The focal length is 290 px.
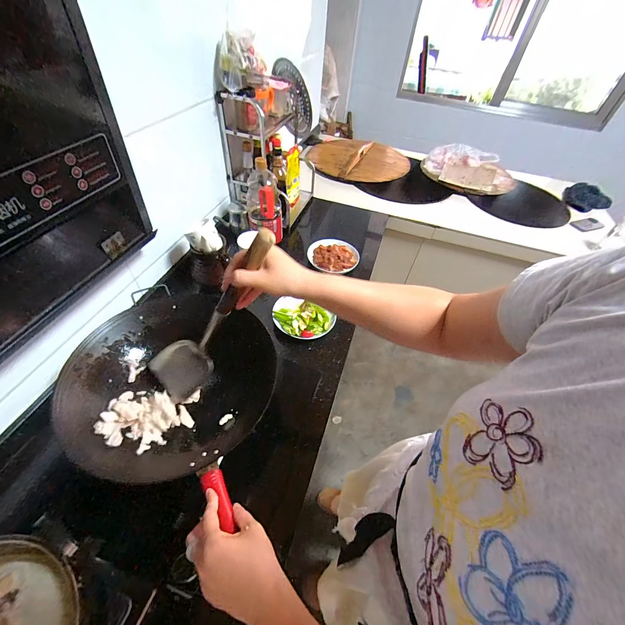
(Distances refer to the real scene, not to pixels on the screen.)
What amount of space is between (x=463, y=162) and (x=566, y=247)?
2.185 ft

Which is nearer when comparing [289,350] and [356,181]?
[289,350]

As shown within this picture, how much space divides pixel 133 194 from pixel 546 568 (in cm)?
76.8

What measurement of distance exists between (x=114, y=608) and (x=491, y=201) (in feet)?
5.985

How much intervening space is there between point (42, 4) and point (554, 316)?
684 mm

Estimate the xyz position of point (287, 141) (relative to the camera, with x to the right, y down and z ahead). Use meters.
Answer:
(-0.105, -0.725, 1.227)

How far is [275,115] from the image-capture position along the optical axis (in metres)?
1.021

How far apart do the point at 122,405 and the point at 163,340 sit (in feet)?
0.530

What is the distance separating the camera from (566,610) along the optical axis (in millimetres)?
152

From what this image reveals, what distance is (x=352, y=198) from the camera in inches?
54.93

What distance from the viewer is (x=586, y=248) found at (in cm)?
119.8

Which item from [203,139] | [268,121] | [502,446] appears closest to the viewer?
[502,446]

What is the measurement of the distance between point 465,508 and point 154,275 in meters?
0.886

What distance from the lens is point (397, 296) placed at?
425 mm

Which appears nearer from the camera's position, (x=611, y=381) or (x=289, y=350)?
(x=611, y=381)

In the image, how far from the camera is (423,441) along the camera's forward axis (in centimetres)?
51.1

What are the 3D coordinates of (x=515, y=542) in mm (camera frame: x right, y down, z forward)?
(133, 151, 190)

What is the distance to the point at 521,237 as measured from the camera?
4.327ft

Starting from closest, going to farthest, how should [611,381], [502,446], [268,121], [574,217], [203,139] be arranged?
[611,381]
[502,446]
[203,139]
[268,121]
[574,217]

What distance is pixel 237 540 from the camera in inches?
13.11

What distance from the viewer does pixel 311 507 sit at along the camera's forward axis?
126.1 cm

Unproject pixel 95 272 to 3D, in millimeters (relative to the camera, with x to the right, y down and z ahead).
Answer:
(-467, -86, 623)

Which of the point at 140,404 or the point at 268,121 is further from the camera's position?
the point at 268,121
